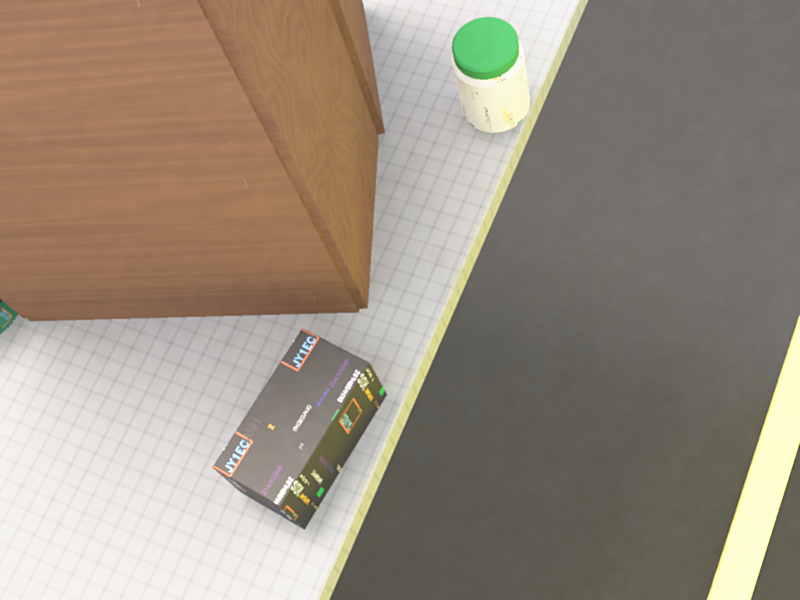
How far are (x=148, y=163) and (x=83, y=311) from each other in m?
0.281

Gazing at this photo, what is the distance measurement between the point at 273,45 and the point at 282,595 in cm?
42.3

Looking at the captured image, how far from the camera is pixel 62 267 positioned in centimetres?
93.8

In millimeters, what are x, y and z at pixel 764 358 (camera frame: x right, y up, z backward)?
(581, -93, -1874)

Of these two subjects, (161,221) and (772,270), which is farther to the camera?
(772,270)

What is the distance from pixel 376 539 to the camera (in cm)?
186.4

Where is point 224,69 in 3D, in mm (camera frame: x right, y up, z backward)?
(-101, 133, -677)

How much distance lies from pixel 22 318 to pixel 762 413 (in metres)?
1.211

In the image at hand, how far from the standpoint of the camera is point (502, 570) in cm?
181.0

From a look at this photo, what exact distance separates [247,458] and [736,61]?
4.998 feet

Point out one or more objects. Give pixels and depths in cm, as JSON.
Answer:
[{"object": "box", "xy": [302, 428], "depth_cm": 87.9}]

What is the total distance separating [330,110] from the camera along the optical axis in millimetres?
880

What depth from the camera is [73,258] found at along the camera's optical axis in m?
0.922

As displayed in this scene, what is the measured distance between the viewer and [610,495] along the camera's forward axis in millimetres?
1828

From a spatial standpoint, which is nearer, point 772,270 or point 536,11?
point 536,11

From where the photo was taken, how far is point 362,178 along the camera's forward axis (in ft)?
3.235

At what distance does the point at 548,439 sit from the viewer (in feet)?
6.174

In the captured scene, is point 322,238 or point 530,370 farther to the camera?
point 530,370
